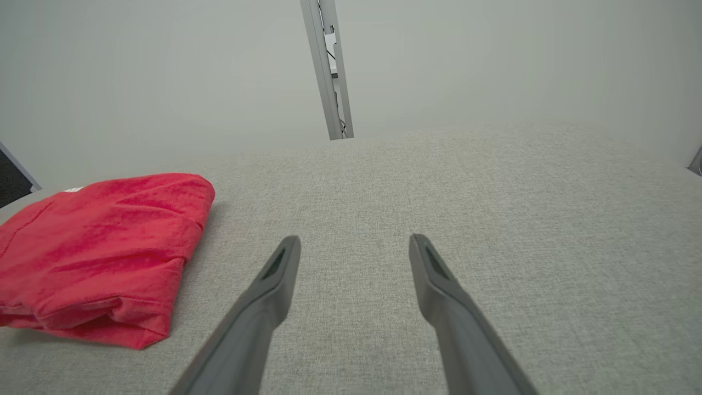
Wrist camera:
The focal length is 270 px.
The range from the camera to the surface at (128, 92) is 0.663 m.
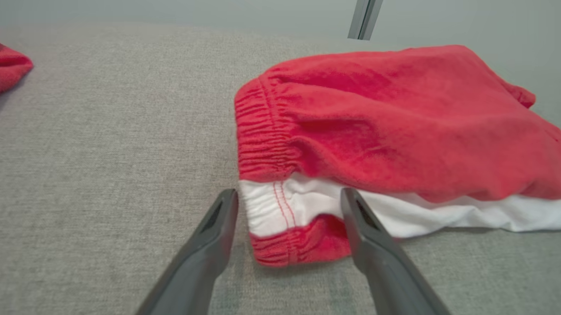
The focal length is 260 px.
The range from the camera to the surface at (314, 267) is 0.121 m.
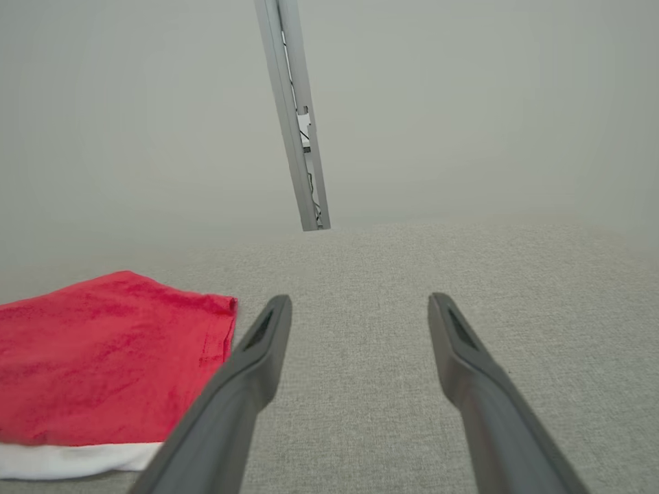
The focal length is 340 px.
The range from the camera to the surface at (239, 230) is 0.805 m.
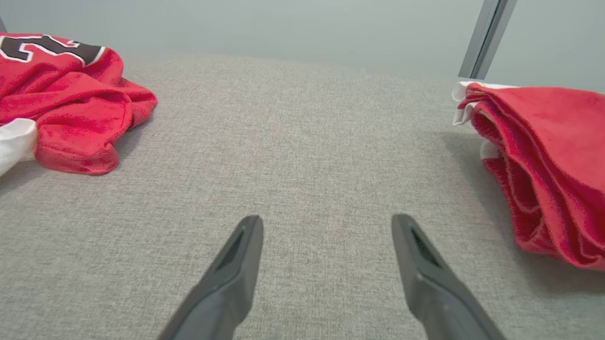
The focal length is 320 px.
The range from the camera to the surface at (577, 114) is 0.199 m.
